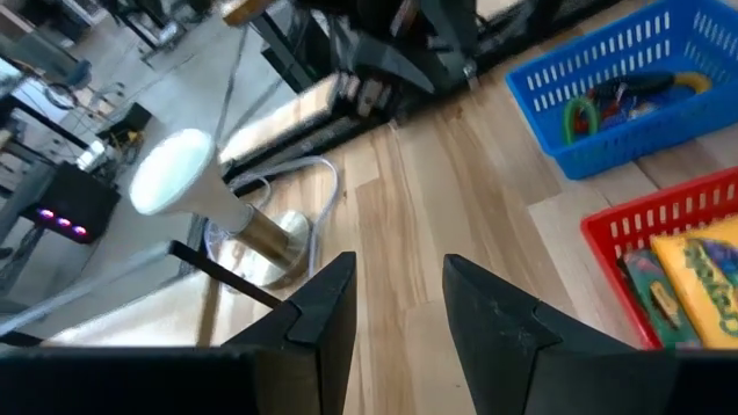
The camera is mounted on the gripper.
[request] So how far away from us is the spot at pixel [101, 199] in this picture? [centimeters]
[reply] Somewhere near 302.4 cm.
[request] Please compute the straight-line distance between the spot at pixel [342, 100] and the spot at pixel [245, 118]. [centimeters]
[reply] 272.3 cm
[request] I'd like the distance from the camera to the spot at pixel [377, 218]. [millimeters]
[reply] Depth: 407 mm.
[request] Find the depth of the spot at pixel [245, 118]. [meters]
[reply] Approximately 2.799 m.
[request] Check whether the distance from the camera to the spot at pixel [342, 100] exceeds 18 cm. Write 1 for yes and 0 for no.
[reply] 1
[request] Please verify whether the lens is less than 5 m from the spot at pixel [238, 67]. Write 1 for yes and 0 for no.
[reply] 1
